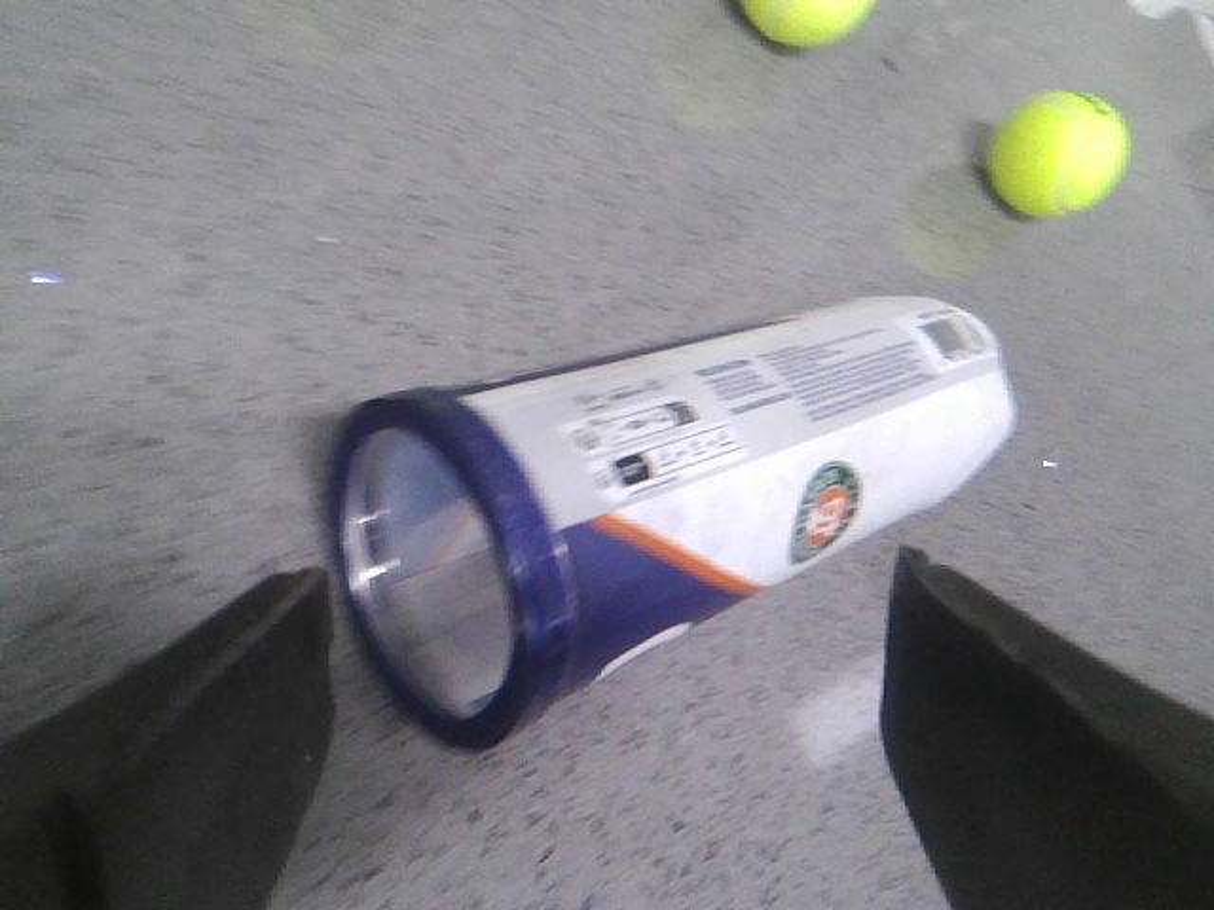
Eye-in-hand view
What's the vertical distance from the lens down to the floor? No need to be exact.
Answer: The camera is at 223 mm.
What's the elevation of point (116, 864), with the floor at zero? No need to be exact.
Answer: It's 140 mm up.
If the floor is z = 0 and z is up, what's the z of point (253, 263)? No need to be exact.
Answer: Its height is 0 mm.
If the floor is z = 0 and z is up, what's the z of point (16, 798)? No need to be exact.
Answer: It's 143 mm up.
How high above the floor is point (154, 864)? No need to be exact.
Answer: It's 136 mm up.
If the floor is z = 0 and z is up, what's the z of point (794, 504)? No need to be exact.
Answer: It's 71 mm up.
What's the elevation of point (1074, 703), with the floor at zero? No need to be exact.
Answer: Its height is 179 mm.
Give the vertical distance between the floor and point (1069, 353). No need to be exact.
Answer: It's 0 mm up.
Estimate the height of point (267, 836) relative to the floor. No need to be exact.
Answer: Its height is 119 mm.
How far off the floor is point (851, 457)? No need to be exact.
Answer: It's 72 mm up.
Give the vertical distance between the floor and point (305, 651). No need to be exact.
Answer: Its height is 121 mm.
